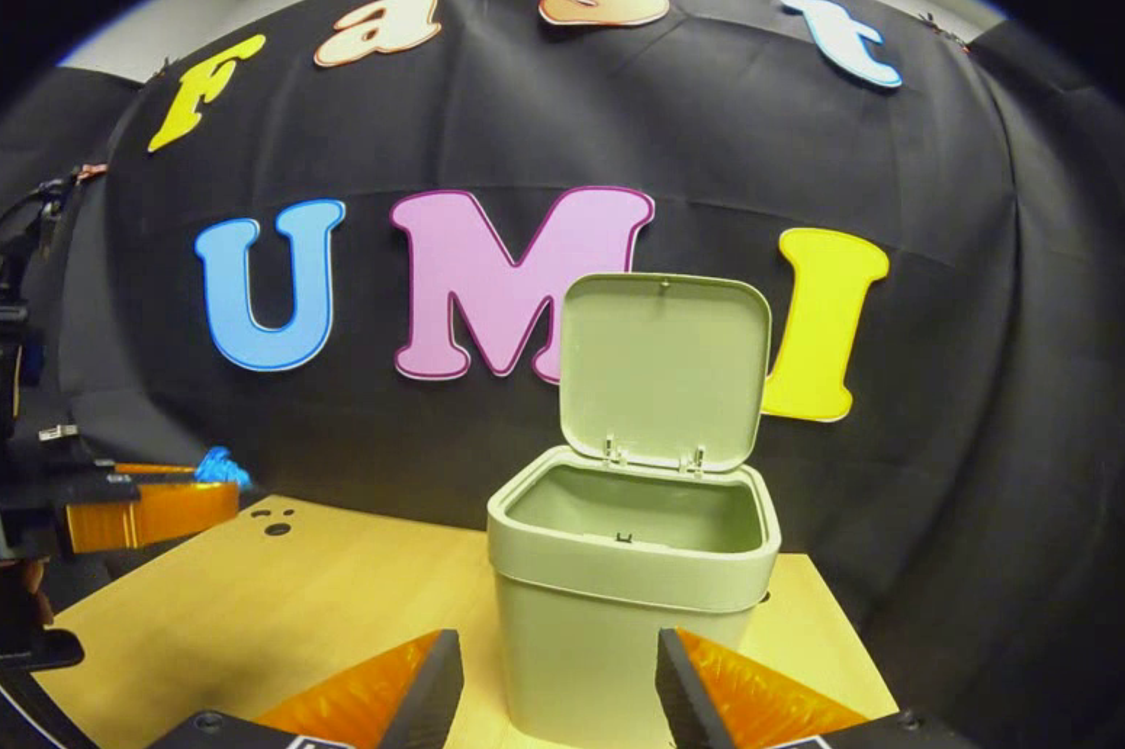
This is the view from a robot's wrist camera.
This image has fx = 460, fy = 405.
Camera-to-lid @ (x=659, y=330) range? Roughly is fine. 413 mm
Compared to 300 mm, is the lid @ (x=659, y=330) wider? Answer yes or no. no
